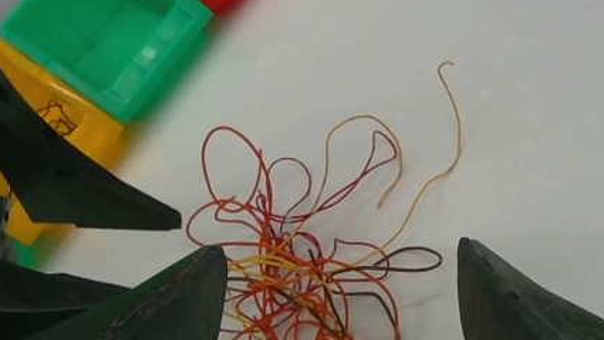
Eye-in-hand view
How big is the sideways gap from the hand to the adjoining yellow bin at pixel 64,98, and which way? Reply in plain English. Measured left/right from the fingertips, the adjoining yellow bin at pixel 64,98 sits 23 cm left.
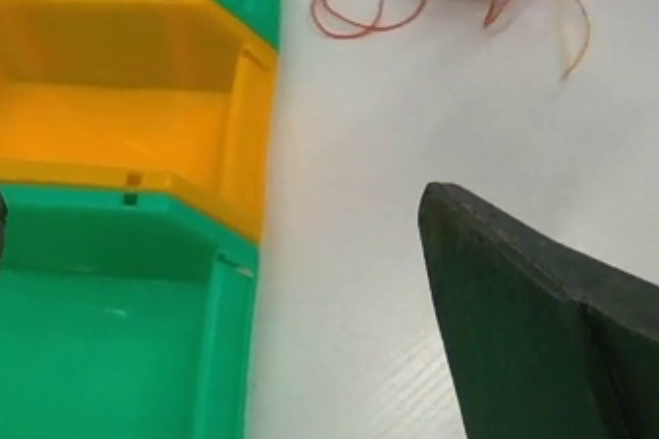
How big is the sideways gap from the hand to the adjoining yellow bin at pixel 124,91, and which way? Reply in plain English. Measured left/right from the fingertips, the adjoining yellow bin at pixel 124,91 sits 6 cm left.
